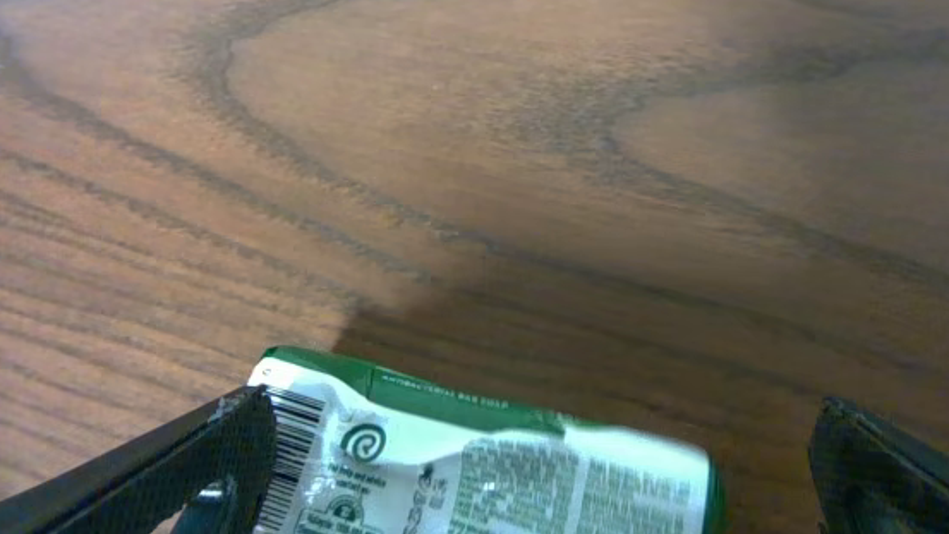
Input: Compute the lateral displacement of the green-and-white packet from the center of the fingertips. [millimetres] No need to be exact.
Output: Left: 19 millimetres
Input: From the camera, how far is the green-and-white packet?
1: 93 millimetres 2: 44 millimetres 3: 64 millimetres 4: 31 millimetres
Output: 1
